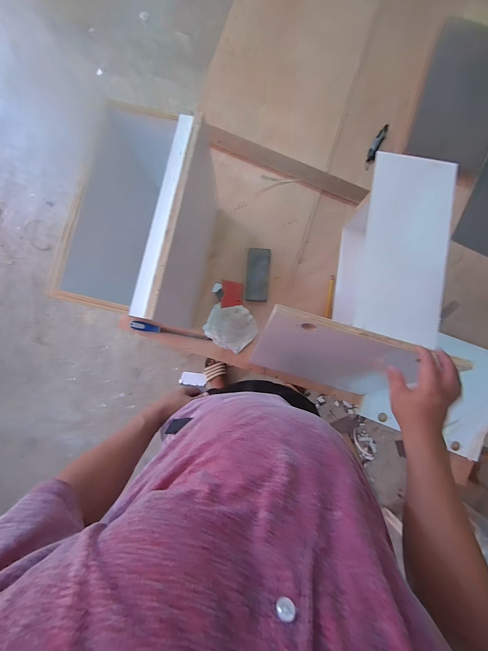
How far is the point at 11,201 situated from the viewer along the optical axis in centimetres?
128.0

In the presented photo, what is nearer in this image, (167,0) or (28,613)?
(28,613)

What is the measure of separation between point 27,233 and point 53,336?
56.3 cm

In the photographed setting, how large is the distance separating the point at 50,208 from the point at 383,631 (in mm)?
1926

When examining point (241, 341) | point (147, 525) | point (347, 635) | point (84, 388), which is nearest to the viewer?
point (347, 635)

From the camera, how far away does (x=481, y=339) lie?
0.92 metres

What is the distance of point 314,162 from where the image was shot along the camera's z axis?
0.98 metres

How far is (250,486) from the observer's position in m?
0.23

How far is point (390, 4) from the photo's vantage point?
960 mm

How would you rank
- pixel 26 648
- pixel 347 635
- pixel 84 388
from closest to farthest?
pixel 26 648, pixel 347 635, pixel 84 388

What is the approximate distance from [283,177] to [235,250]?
0.34 metres

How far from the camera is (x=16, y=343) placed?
1.23m

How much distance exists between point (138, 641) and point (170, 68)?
6.436 feet

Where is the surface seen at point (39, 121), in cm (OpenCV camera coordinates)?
(-110.9, -110.2, 135.4)

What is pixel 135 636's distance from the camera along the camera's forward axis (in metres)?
0.13

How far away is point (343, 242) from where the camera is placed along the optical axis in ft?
2.98

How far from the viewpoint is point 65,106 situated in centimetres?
135.2

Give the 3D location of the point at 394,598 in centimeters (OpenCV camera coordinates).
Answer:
(10.4, 18.9, 17.3)

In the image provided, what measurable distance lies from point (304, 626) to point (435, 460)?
340 millimetres

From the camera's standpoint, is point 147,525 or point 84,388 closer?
point 147,525

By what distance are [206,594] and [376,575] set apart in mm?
122

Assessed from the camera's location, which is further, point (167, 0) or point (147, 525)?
point (167, 0)

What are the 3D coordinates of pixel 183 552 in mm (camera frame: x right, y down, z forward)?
(-42, 155, 170)
